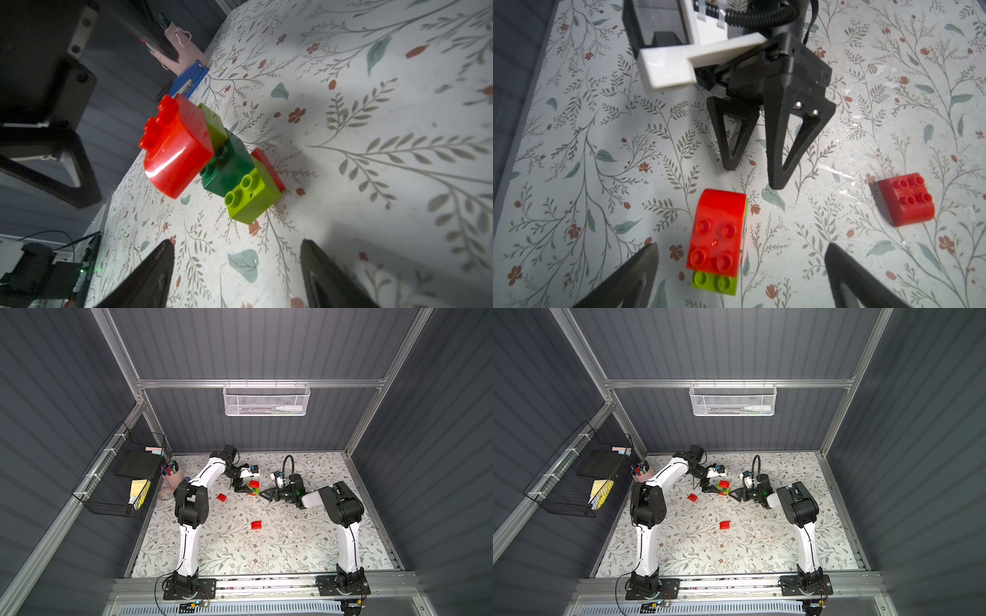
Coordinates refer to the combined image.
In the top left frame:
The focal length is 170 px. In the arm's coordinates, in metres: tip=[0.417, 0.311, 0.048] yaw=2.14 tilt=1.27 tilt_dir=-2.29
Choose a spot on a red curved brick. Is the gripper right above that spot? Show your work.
Red curved brick: at (173, 149)
Spot straight below the gripper: (276, 260)
Gap right in the picture ≈ 0.008 m, after correcting for the viewing angle (in raw pixels, the point is left of the landing spot)
Gap up in the picture ≈ 0.028 m
Picture right, in the arm's axes = (cos(yaw), sin(yaw)) = (cos(2.14), sin(2.14)) = (-0.539, 0.842)
Picture up, in the arm's axes = (-sin(yaw), cos(yaw)) = (-0.842, -0.539)
Move = gap right * picture right + gap up * picture up = 0.008 * (-0.539, 0.842) + 0.028 * (-0.842, -0.539) = (-0.028, -0.008) m
Target = tip + move = (0.417, 0.311) + (-0.028, -0.008) = (0.389, 0.303) m
Distance to move = sqrt((-0.028)^2 + (-0.008)^2) = 0.029 m
Lined up (within 0.02 m)? 0.029 >= 0.02, so no
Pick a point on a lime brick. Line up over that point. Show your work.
Lime brick: at (253, 197)
Spot straight below the gripper: (276, 260)
Gap right in the picture ≈ 0.012 m, after correcting for the viewing angle (in raw pixels, the point is left of the landing spot)
Gap up in the picture ≈ 0.026 m
Picture right, in the arm's axes = (cos(yaw), sin(yaw)) = (cos(2.14), sin(2.14)) = (-0.539, 0.842)
Picture up, in the arm's axes = (-sin(yaw), cos(yaw)) = (-0.842, -0.539)
Move = gap right * picture right + gap up * picture up = 0.012 * (-0.539, 0.842) + 0.026 * (-0.842, -0.539) = (-0.028, -0.004) m
Target = tip + move = (0.417, 0.311) + (-0.028, -0.004) = (0.389, 0.307) m
Distance to move = sqrt((-0.028)^2 + (-0.004)^2) = 0.028 m
Already lined up (within 0.02 m)? 0.028 >= 0.02, so no
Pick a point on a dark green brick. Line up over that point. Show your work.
Dark green brick: at (227, 171)
Spot straight below the gripper: (276, 260)
Gap right in the picture ≈ 0.001 m
Gap up in the picture ≈ 0.041 m
Picture right, in the arm's axes = (cos(yaw), sin(yaw)) = (cos(2.14), sin(2.14)) = (-0.539, 0.842)
Picture up, in the arm's axes = (-sin(yaw), cos(yaw)) = (-0.842, -0.539)
Move = gap right * picture right + gap up * picture up = 0.001 * (-0.539, 0.842) + 0.041 * (-0.842, -0.539) = (-0.035, -0.021) m
Target = tip + move = (0.417, 0.311) + (-0.035, -0.021) = (0.382, 0.290) m
Distance to move = sqrt((-0.035)^2 + (-0.021)^2) = 0.041 m
Already lined up (within 0.02 m)? 0.041 >= 0.02, so no
